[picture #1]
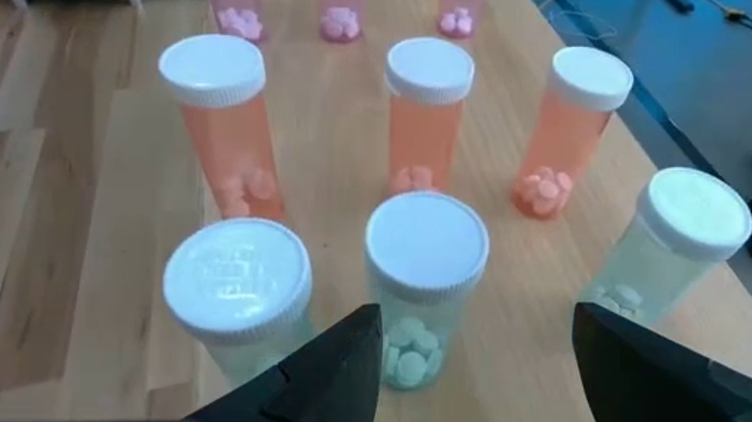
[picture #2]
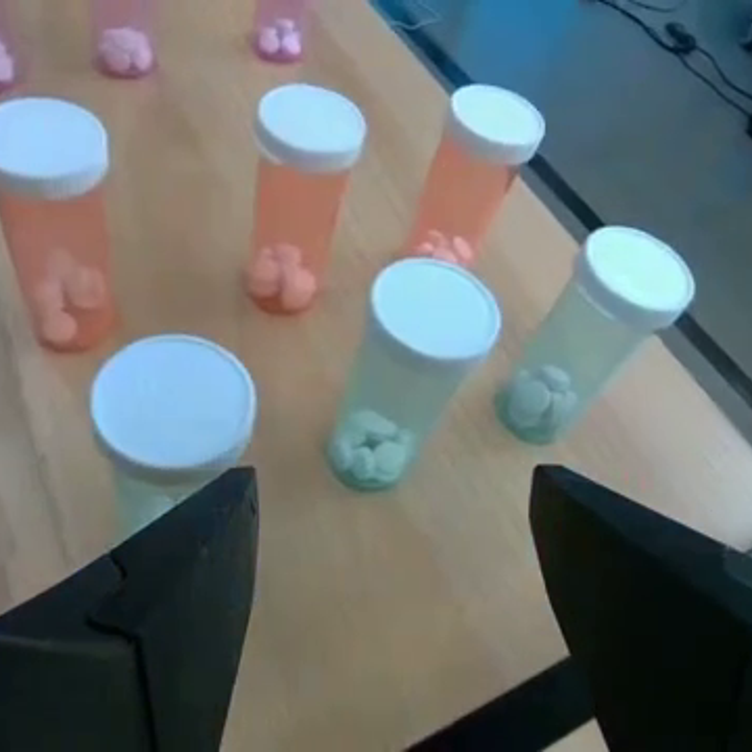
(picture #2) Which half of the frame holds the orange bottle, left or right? left
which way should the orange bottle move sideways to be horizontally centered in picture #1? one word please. left
